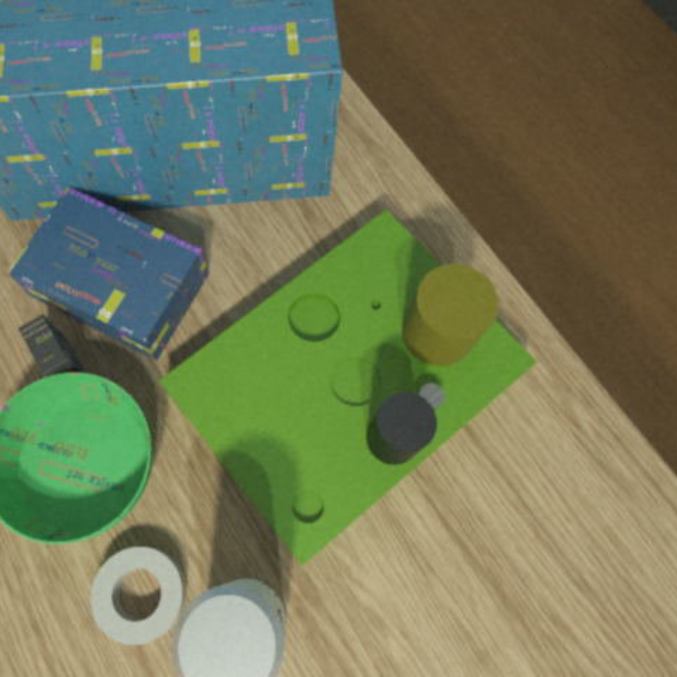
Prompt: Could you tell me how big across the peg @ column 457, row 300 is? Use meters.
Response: 0.05

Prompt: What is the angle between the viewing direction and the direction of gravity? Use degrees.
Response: 19

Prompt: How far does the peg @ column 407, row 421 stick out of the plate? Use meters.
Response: 0.06

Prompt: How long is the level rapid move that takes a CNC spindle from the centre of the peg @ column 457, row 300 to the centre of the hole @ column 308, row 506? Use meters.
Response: 0.15

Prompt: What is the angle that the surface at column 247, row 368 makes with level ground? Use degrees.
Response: 0

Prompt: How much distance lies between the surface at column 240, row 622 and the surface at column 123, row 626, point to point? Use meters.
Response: 0.14

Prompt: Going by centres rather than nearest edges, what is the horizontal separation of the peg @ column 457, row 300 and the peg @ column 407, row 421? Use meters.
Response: 0.08

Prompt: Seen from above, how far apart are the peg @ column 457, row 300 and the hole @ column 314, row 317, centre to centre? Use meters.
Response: 0.09

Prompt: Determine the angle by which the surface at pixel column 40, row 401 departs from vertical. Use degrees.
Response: 14

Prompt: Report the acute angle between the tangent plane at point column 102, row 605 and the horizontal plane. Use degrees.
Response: 0

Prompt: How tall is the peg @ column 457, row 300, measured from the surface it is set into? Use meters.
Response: 0.06

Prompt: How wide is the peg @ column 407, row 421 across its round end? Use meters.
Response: 0.04

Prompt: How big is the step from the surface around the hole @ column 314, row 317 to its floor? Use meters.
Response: 0.01

